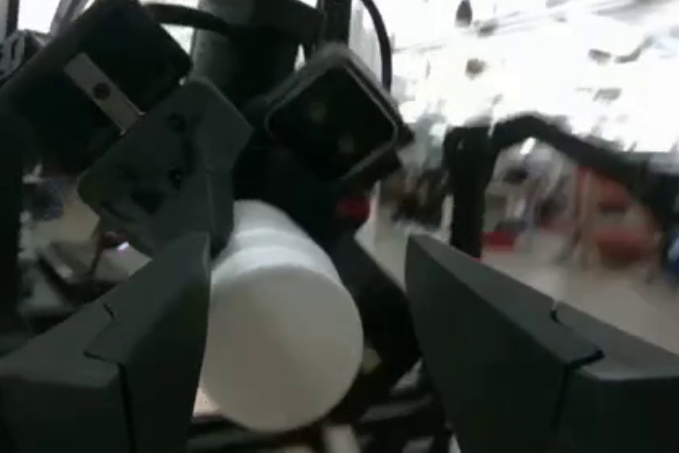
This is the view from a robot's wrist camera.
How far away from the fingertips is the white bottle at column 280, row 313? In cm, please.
roughly 1.8 centimetres
